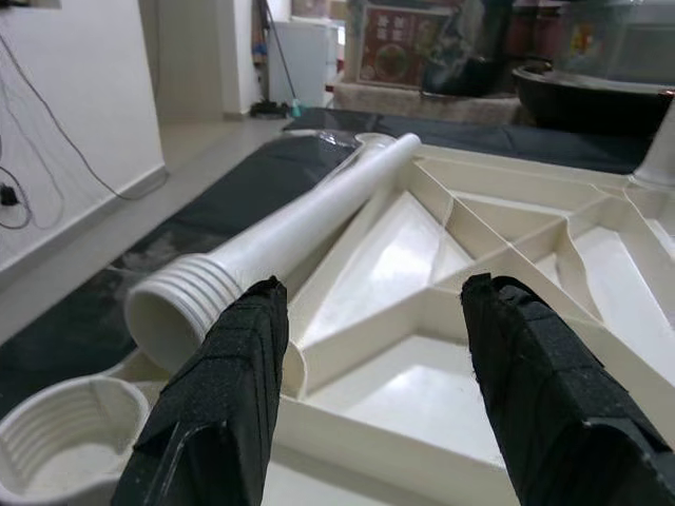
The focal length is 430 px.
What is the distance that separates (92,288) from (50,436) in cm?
15.4

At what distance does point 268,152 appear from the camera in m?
0.59

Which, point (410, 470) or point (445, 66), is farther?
point (445, 66)

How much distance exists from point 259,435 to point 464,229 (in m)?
0.32

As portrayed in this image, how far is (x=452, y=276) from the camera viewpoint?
275 mm

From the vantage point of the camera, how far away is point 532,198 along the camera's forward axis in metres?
0.46

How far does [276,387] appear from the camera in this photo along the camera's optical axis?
0.293ft

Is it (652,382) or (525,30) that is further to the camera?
(525,30)

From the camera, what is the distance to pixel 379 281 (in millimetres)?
302

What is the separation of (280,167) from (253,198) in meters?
0.10

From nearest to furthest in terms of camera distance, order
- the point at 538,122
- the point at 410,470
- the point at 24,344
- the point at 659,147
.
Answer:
the point at 410,470 → the point at 24,344 → the point at 659,147 → the point at 538,122

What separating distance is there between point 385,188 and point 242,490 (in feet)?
1.23

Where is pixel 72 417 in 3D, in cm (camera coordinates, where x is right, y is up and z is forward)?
(-10.5, -6.6, 16.7)

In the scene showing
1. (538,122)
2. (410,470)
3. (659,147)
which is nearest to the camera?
(410,470)

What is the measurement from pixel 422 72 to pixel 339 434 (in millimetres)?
1105

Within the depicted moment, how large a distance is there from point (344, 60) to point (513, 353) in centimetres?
120.4

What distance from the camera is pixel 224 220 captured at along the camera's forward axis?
39.4 cm

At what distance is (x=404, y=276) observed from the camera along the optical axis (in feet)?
1.02

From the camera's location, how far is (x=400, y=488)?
6.81 inches

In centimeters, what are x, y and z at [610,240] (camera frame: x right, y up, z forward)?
(24.3, 0.8, 38.7)

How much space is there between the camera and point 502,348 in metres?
0.08

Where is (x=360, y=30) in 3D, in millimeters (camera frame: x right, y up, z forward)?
(50, 565, 1101)

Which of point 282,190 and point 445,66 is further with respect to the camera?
point 445,66
